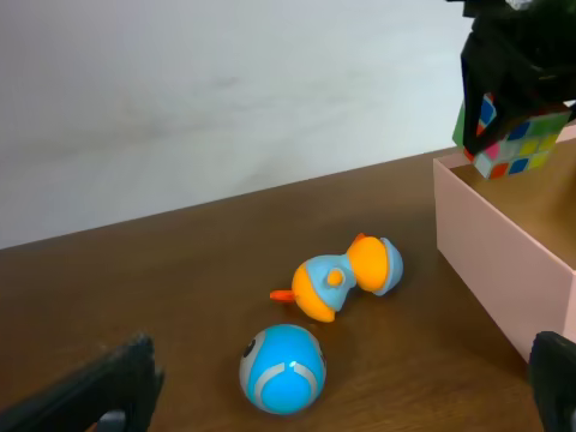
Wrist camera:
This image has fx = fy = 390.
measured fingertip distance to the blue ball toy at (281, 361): 17.1 cm
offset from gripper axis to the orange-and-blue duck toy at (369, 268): right 1.9 cm, down 12.1 cm
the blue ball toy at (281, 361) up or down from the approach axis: down
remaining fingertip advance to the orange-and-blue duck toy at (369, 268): 22.0 cm
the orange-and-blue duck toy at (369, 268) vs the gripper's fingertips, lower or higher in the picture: higher
